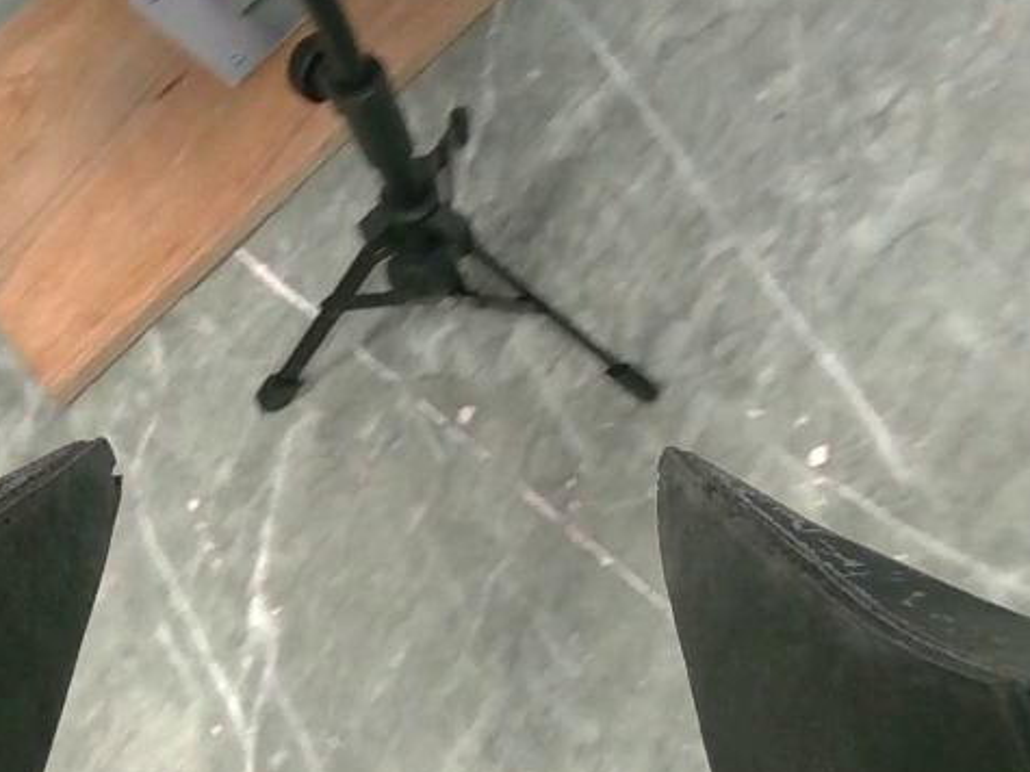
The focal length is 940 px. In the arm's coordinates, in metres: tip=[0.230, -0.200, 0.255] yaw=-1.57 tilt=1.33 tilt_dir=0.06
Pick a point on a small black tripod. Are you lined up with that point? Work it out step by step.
Small black tripod: pixel (419, 233)
Where the gripper would land if lowered vertically: (535, 660)
Gap right in the picture ≈ -0.027 m
Gap up in the picture ≈ 0.138 m
Picture right, in the arm's axes = (cos(yaw), sin(yaw)) = (cos(-1.57), sin(-1.57)) = (0.001, -1.000)
Picture up, in the arm's axes = (-sin(yaw), cos(yaw)) = (1.000, 0.001)
Move = gap right × picture right + gap up × picture up = -0.027 × (0.001, -1.000) + 0.138 × (1.000, 0.001) = (0.138, 0.027) m
Goal = tip + move = (0.230, -0.200) + (0.138, 0.027) = (0.368, -0.173) m
Length of the move = √(0.138² + 0.027²) = 0.141 m
Lined up (within 0.02 m)? 0.141 ≥ 0.02, so no
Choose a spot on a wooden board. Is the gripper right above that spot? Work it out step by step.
Wooden board: pixel (81, 165)
Where the gripper would land if lowered vertically: (535, 660)
Gap right in the picture ≈ -0.225 m
Gap up in the picture ≈ 0.247 m
Picture right, in the arm's axes = (cos(yaw), sin(yaw)) = (cos(-1.57), sin(-1.57)) = (0.001, -1.000)
Picture up, in the arm's axes = (-sin(yaw), cos(yaw)) = (1.000, 0.001)
Move = gap right × picture right + gap up × picture up = -0.225 × (0.001, -1.000) + 0.247 × (1.000, 0.001) = (0.247, 0.225) m
Goal = tip + move = (0.230, -0.200) + (0.247, 0.225) = (0.477, 0.025) m
Length of the move = √(0.247² + 0.225²) = 0.334 m
Lined up (within 0.02 m)? 0.334 ≥ 0.02, so no
